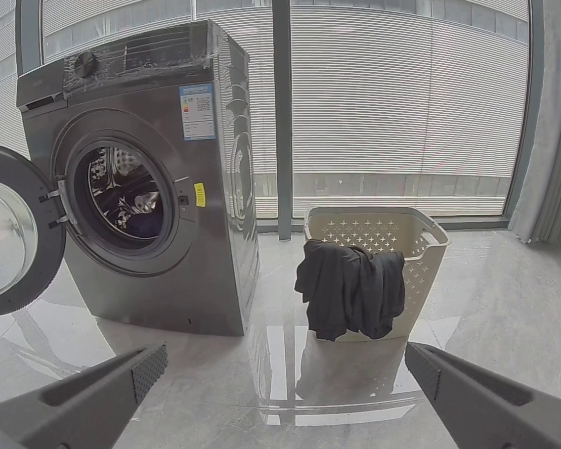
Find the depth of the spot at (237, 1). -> 36.9 inches
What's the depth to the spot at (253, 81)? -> 43.7 inches
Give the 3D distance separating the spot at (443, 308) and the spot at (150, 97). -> 44.0 inches
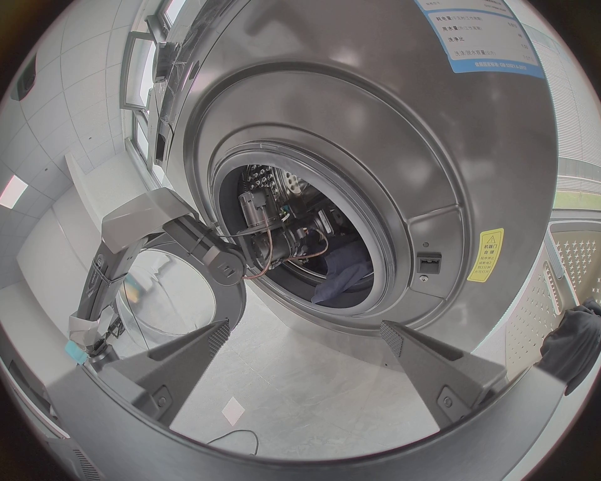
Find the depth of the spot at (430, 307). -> 5.8 inches
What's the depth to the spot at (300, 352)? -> 21.8 inches
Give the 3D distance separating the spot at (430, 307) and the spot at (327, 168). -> 7.5 inches
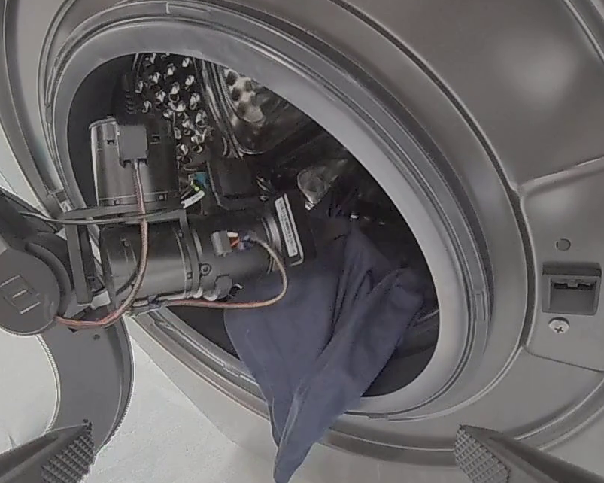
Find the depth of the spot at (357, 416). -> 11.9 inches
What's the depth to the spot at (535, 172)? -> 4.6 inches
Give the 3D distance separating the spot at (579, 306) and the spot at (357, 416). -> 8.3 inches
